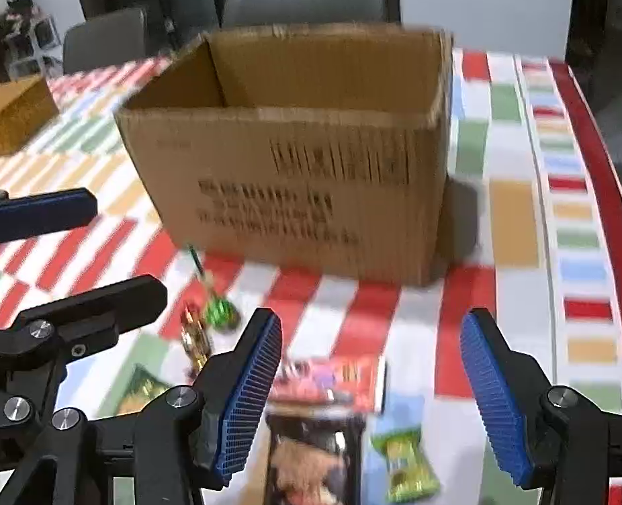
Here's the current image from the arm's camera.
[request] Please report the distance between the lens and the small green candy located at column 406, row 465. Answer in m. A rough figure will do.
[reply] 0.21
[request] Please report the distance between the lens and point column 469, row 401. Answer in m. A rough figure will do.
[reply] 0.24
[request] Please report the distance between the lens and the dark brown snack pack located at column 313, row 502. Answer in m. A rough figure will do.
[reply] 0.21
